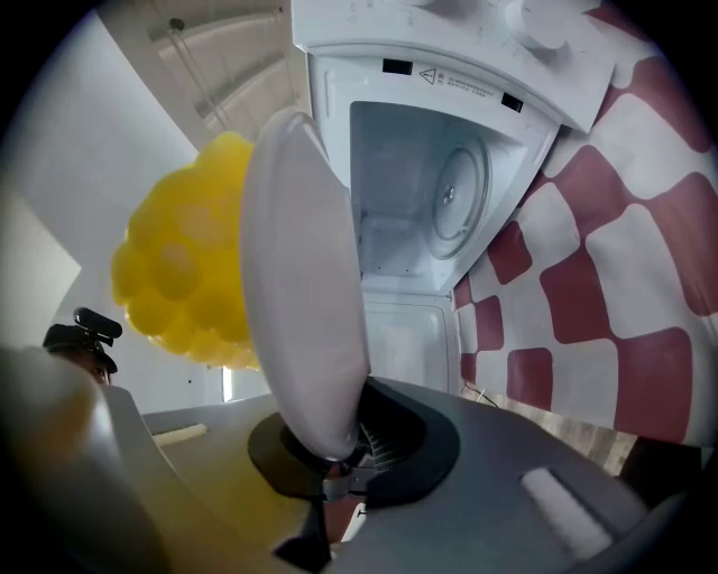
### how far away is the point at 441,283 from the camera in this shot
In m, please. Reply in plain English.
Somewhere near 0.324m.

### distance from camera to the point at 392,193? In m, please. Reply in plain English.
Looks like 0.406m.

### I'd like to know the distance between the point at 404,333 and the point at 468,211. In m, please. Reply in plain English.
approx 0.236m

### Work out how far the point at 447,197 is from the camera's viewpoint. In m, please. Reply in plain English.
0.283m.

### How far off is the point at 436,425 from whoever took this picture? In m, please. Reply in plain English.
Roughly 0.051m.

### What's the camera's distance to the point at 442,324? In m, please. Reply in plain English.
Estimated at 0.309m.

